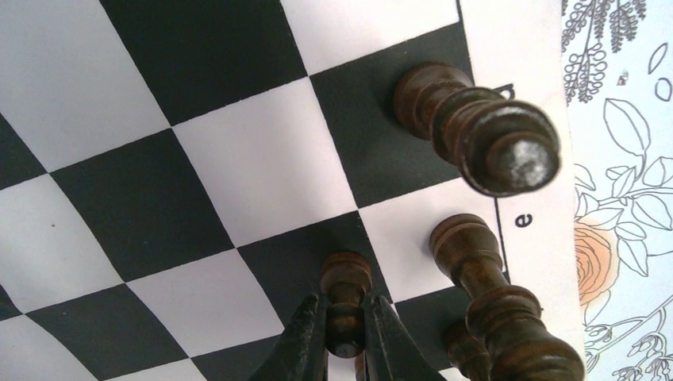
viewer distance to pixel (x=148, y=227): 9.7 centimetres.
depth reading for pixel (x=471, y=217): 9.6 centimetres.
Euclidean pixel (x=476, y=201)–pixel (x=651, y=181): 5.0 centimetres.
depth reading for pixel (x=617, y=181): 9.6 centimetres.
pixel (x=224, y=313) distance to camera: 11.1 centimetres.
